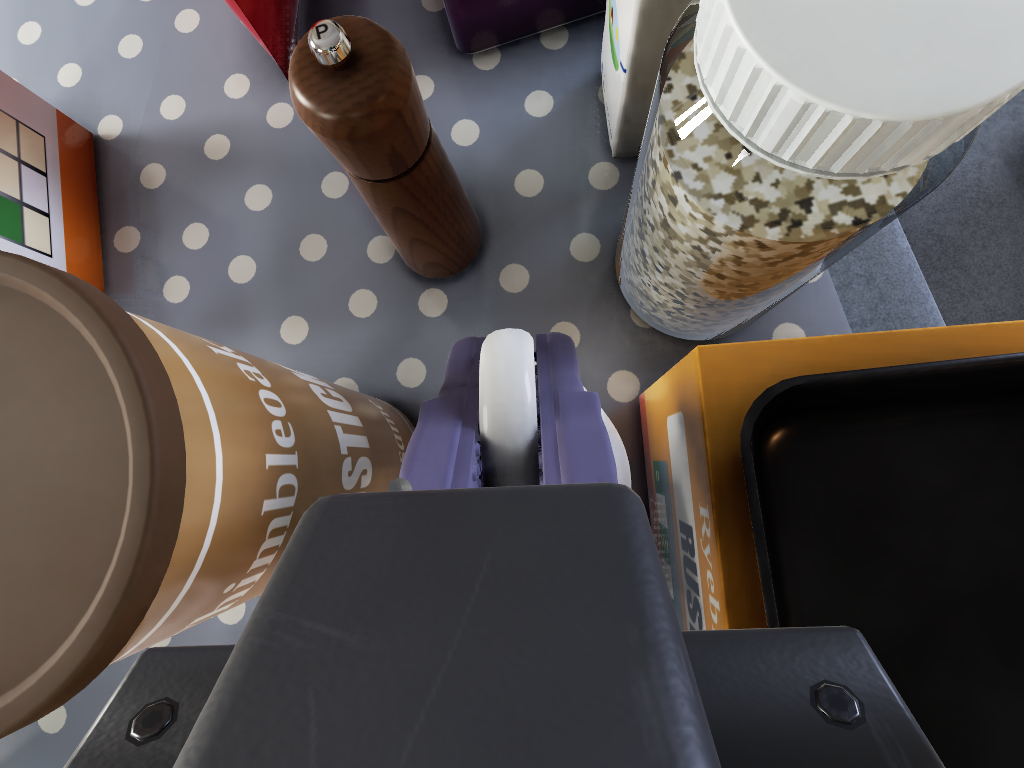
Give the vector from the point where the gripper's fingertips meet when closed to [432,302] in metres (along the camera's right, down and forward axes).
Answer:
(-0.052, -0.046, 0.190)

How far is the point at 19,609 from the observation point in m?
0.109

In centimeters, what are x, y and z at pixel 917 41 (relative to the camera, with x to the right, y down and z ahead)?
(9.6, -8.1, 13.1)

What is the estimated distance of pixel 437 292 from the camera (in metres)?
0.359

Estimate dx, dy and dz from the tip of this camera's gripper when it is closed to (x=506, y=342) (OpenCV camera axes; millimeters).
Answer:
(-2, -2, -40)

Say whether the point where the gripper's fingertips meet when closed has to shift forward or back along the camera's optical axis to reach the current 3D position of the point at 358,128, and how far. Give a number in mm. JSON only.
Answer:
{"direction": "forward", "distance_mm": 35}

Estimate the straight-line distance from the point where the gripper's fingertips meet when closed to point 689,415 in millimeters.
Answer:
78

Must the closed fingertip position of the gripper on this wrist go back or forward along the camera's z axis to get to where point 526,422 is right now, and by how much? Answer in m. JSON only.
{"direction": "back", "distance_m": 0.050}

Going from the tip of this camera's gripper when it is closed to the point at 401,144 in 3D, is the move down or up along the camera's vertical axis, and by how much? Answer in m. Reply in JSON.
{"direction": "up", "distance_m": 0.089}

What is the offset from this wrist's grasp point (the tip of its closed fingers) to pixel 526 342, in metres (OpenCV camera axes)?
(0.003, -0.002, -0.038)

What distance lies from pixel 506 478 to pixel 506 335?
0.113 feet

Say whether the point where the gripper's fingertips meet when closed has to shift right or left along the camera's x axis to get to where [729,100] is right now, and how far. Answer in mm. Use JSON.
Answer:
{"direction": "right", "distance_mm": 60}

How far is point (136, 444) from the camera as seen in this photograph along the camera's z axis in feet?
0.358

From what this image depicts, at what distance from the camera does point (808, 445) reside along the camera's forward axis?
0.589ft

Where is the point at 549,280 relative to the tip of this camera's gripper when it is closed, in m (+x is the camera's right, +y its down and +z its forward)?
(0.023, -0.059, 0.184)

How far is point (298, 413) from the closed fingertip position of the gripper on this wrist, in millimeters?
76

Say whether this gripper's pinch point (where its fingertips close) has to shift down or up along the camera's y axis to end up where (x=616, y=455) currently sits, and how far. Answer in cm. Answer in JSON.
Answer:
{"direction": "down", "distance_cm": 3.0}

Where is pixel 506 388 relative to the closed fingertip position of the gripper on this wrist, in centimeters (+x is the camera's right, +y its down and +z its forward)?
(-0.2, 0.8, -4.9)
